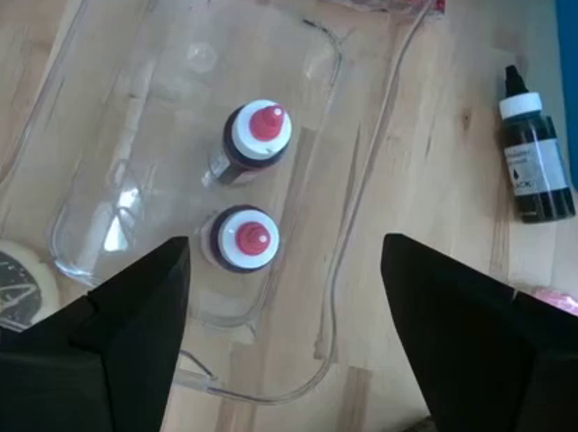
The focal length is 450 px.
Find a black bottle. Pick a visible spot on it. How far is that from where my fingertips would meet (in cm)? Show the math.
Where the fingertips would meet: pixel (298, 260), depth ≈ 10.9 cm
Black bottle: pixel (543, 195), depth ≈ 32.2 cm
Forward = object depth − fingertip depth = 32.2 − 10.9 = 21.3 cm
Right of the fingertips ≈ 19.7 cm
Down from the fingertips ≈ -0.9 cm
Total distance = √(forward² + right² + down²) = √(21.3² + 19.7² + (-0.9)²) = 29.0 cm
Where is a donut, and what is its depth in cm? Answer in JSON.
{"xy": [10, 282], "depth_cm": 25.2}
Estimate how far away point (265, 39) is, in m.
0.329
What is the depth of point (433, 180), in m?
0.340
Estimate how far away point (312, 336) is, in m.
0.307
